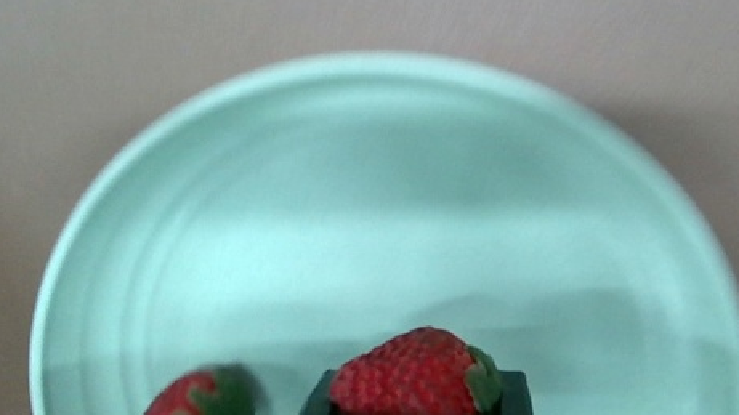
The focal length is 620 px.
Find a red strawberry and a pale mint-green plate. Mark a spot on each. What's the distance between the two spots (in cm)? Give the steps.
Red strawberry: pixel (420, 396), depth ≈ 13.5 cm
Pale mint-green plate: pixel (332, 204), depth ≈ 17.8 cm
Difference across the image ≈ 4.9 cm
Depth difference = 17.8 - 13.5 = 4.3 cm
Straight-line distance = √(difference across the image² + depth difference²) = √(4.9² + 4.3²) = 6.5 cm
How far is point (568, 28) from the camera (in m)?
0.171
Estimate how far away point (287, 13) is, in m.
0.172
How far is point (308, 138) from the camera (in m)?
0.171
